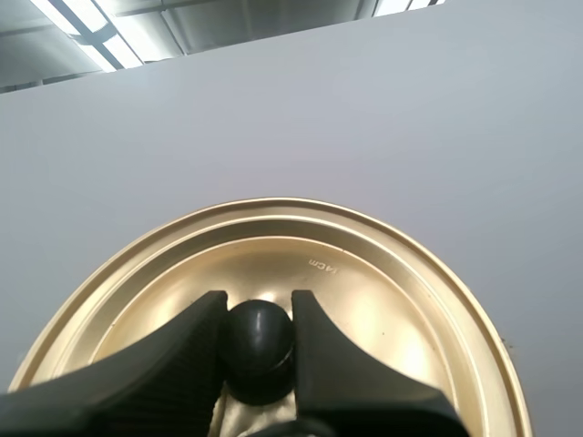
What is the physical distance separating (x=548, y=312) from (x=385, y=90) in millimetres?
218

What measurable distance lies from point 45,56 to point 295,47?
221.7 cm

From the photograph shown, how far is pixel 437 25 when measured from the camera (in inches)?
14.36

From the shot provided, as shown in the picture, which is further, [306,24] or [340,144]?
[306,24]

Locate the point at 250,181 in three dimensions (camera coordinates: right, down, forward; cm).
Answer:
(-3.8, -2.8, 28.1)

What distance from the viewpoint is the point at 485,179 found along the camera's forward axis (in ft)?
0.840

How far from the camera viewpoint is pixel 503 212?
0.240 m

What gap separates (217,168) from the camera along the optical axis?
0.959 ft

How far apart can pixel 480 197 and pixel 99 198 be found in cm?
29.4

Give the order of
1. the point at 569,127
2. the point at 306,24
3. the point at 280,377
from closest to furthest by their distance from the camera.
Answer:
the point at 280,377 → the point at 569,127 → the point at 306,24

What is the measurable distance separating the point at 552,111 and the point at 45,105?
0.479 metres

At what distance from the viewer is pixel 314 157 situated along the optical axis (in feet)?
0.939

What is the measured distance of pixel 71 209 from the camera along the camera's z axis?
0.936 ft

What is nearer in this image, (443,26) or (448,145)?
(448,145)

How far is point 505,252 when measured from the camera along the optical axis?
8.86 inches

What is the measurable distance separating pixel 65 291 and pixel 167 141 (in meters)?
0.148

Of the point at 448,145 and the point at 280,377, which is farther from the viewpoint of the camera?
the point at 448,145

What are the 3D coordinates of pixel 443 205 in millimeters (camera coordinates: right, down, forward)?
(102, -9, 248)

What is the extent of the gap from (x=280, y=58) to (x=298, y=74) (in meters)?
0.032

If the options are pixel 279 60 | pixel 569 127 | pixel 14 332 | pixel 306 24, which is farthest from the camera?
pixel 306 24

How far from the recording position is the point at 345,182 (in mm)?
269

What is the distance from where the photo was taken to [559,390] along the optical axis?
0.596 feet

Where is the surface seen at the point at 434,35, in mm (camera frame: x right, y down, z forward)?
(139, -186, 357)
